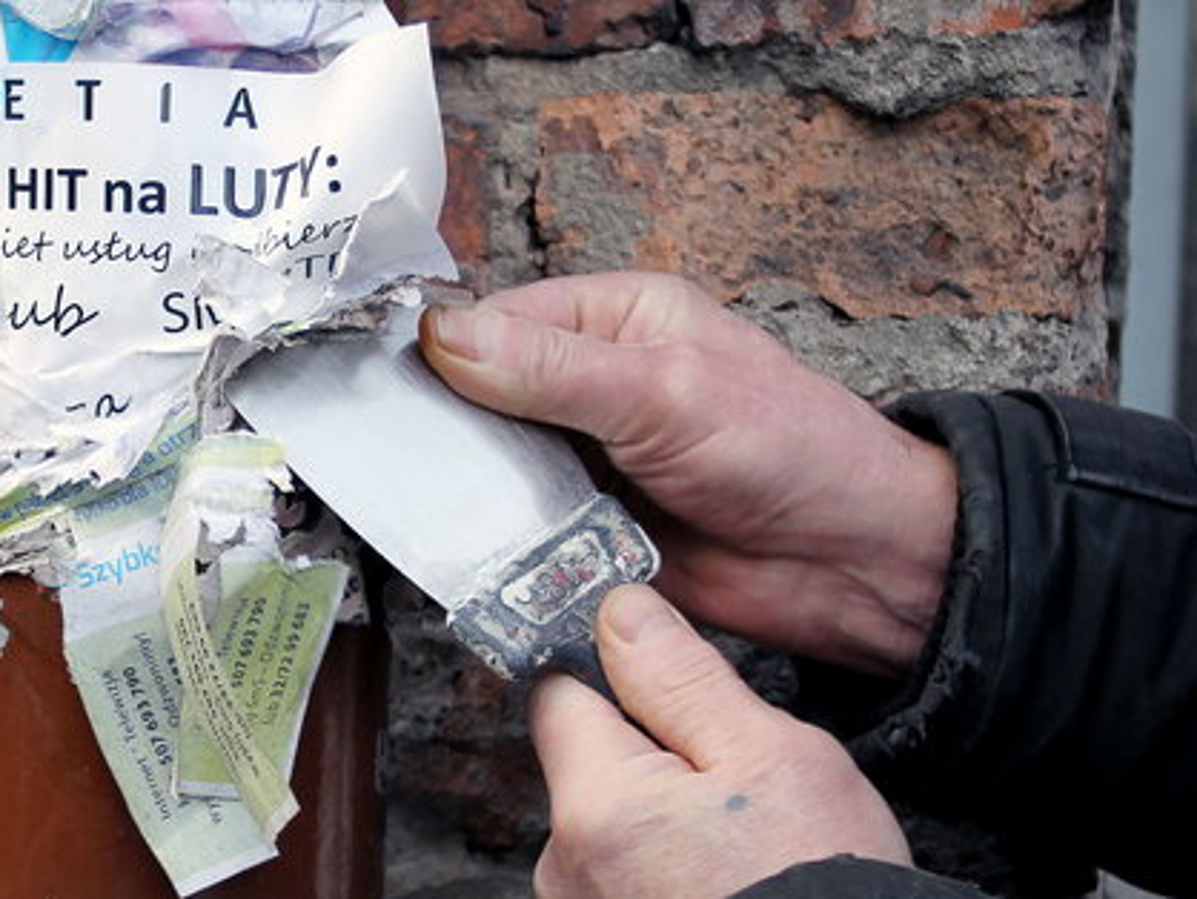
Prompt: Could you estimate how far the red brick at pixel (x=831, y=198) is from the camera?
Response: That's 51.8 inches.

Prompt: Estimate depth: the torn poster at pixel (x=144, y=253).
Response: Roughly 44.3 inches.

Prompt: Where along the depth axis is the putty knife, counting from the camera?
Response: About 46.0 inches.

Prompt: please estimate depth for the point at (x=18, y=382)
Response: 45.2 inches from the camera.

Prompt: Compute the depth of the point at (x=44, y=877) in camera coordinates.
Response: Roughly 46.2 inches from the viewpoint.

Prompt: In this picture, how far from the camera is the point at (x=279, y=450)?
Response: Roughly 45.3 inches.

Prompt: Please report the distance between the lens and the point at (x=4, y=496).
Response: The depth is 45.6 inches.

